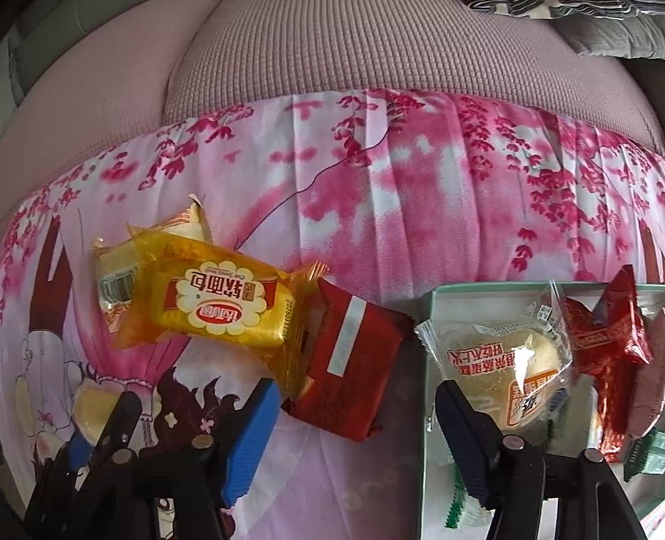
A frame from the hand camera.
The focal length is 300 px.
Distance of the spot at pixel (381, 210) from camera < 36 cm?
yes
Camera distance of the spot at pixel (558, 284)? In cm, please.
13.8
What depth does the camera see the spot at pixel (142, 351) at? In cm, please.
17.2
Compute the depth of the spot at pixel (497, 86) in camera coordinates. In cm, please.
21.6
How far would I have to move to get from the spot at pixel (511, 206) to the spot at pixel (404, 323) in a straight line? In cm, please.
11.6
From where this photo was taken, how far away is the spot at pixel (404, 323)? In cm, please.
16.5
